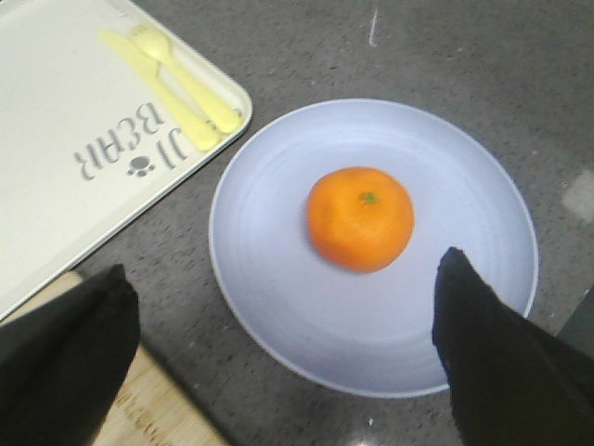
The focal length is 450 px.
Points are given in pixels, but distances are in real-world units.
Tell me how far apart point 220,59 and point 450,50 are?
0.217 meters

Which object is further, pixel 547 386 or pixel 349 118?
pixel 349 118

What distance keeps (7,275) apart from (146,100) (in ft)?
0.568

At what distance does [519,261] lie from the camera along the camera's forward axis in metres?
0.313

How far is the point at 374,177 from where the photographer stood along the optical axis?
0.295 metres

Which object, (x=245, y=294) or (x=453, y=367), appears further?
(x=245, y=294)

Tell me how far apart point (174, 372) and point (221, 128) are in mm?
189

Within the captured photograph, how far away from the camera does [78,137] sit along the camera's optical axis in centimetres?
37.8

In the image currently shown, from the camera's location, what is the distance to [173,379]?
293 mm

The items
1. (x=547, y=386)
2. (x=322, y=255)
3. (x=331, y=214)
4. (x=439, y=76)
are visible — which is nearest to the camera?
(x=547, y=386)

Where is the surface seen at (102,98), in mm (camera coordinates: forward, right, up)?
(399, -170, 91)

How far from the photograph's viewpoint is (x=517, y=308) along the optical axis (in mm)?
293

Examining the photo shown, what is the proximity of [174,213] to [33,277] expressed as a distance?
0.104 m

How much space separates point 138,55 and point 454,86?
0.287m

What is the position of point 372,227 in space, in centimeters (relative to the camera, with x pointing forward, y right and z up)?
(28.2, 4.6, -1.5)

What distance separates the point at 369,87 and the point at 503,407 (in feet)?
1.182

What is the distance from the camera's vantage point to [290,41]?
0.437m

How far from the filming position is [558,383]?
0.068 meters

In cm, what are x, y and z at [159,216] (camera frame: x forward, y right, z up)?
(34.5, -10.5, -1.0)

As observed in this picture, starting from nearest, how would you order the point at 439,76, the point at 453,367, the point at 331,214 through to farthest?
the point at 453,367, the point at 331,214, the point at 439,76

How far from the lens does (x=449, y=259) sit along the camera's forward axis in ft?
0.347

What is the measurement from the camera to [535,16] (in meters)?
0.456
